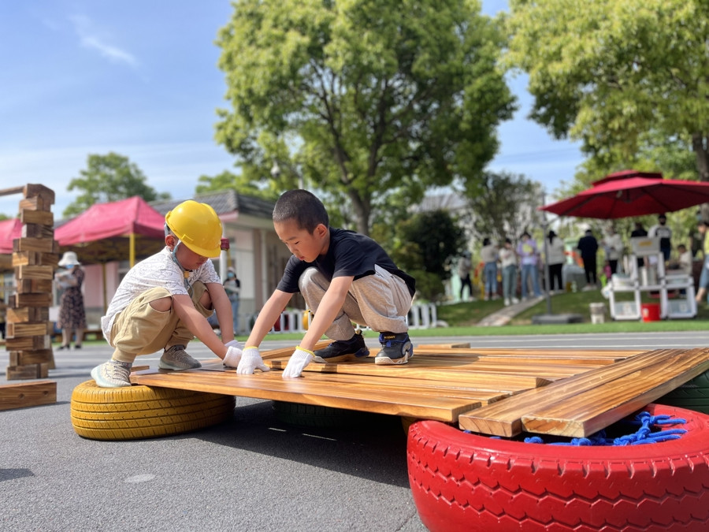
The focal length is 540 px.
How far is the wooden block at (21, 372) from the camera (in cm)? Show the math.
Edge pixels: (6, 374), (40, 371)
True size: about 35.9 cm
Size in pixels = sqrt((40 - 6)^2 + (374 - 371)^2) = 34 px
Distance = focal length * true size / size in pixels = 540 * 35.9 / 34 = 570.2 cm
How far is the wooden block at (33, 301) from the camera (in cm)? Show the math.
Edge pixels: (10, 299), (51, 298)
True size: about 41.5 cm
Size in pixels = sqrt((51 - 10)^2 + (299 - 298)^2) = 41 px
Distance = focal length * true size / size in pixels = 540 * 41.5 / 41 = 546.6 cm
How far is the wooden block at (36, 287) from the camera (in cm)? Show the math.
Edge pixels: (15, 286), (52, 286)
True size: about 36.9 cm
Size in pixels = 52 - 15 = 37 px
Distance = focal length * true size / size in pixels = 540 * 36.9 / 37 = 538.5 cm
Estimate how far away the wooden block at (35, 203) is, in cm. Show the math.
Edge pixels: (19, 202), (51, 204)
True size: about 31.6 cm
Size in pixels = sqrt((51 - 19)^2 + (204 - 202)^2) = 32 px
Distance = focal length * true size / size in pixels = 540 * 31.6 / 32 = 533.2 cm
